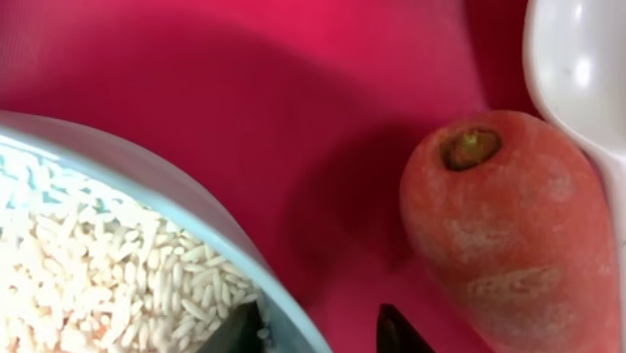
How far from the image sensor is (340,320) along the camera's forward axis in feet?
0.35

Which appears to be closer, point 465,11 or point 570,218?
point 570,218

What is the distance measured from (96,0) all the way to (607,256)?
0.10m

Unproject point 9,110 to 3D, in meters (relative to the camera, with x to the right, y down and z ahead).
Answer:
(-0.057, -0.012, 0.080)

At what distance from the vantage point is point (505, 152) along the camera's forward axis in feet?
0.23

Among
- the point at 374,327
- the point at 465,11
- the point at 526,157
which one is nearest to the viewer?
the point at 526,157

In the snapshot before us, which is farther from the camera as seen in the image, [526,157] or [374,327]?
[374,327]

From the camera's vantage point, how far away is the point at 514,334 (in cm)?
8.2

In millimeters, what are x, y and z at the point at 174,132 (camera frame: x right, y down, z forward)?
(-28, -9, 86)

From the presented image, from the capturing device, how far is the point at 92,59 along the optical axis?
79 millimetres

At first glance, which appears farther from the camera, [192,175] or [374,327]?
[374,327]

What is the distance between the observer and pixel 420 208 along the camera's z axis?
2.98 inches

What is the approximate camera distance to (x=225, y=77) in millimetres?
84

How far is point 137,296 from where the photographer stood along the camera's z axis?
84 millimetres

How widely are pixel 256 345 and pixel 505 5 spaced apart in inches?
3.56

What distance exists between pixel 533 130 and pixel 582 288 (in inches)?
1.15

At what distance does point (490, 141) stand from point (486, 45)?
30 mm

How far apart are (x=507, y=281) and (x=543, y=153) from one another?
0.02m

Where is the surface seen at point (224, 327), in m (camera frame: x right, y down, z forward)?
(-0.017, 0.028, 0.080)

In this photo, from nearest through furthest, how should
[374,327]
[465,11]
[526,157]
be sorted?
[526,157]
[465,11]
[374,327]

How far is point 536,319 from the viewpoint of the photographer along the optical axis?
7.7 centimetres

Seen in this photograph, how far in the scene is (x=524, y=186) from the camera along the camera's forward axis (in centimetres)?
6.7
